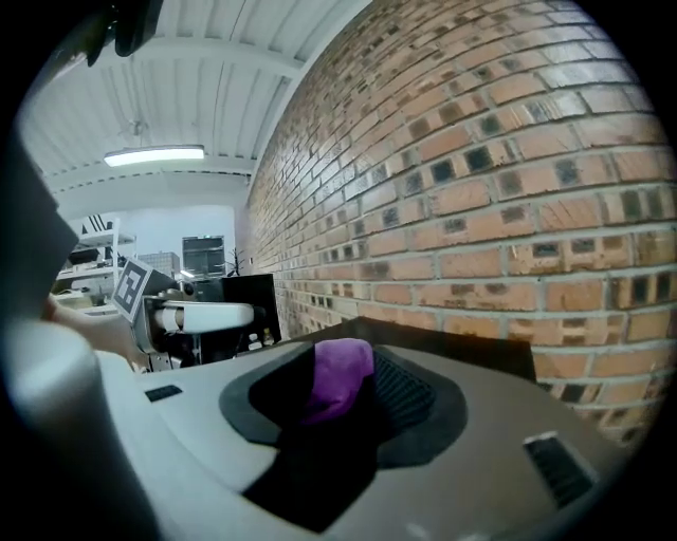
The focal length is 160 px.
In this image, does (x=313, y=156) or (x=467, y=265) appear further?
(x=313, y=156)

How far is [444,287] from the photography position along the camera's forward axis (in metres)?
0.28

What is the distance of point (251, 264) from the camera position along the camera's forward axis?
2.29 metres

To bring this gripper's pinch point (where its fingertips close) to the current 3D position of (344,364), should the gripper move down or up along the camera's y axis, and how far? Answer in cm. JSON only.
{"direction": "down", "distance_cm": 4.9}

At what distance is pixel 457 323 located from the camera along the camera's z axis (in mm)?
262

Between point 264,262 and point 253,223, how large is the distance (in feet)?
2.60

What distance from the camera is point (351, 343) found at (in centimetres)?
17.4

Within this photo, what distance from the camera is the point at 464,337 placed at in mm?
233

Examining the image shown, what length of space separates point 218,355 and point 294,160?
95.0cm

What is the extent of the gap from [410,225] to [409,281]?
126 millimetres

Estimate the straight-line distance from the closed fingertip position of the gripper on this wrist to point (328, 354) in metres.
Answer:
0.06

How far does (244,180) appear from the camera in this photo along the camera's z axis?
2.29 metres

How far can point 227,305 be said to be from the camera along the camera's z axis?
0.457ft

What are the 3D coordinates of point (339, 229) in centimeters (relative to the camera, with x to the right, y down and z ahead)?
(-0.3, -12.1, 52.9)

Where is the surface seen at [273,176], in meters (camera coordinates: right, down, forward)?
(-0.523, -0.701, 1.109)

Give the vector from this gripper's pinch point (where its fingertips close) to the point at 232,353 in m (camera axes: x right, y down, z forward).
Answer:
(-0.138, 0.065, 0.068)

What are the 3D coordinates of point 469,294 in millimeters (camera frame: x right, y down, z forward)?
(237, 53, 244)

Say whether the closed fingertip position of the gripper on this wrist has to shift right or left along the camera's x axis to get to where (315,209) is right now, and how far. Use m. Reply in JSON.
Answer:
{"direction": "left", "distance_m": 0.093}

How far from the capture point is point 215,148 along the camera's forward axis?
5.032ft

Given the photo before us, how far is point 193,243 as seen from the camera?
2668mm

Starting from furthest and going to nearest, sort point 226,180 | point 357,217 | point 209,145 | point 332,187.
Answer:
point 226,180 > point 209,145 > point 332,187 > point 357,217

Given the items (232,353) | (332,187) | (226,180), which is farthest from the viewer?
(226,180)

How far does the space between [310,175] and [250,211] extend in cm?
196.1

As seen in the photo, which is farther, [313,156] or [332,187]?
[313,156]

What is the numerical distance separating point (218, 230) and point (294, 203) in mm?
3268

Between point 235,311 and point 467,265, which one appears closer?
point 235,311

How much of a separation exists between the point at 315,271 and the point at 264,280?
45.4 cm
